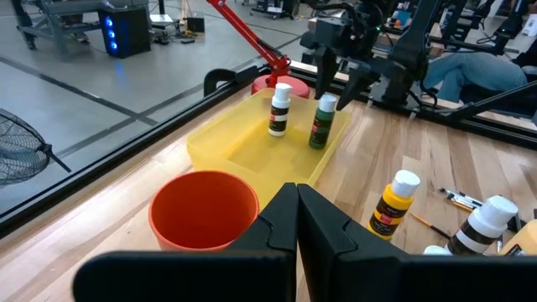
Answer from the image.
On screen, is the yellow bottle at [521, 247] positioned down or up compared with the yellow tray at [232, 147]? down
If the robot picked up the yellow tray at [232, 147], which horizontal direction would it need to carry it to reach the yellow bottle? right
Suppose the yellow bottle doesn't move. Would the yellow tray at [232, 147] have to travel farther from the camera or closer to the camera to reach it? closer
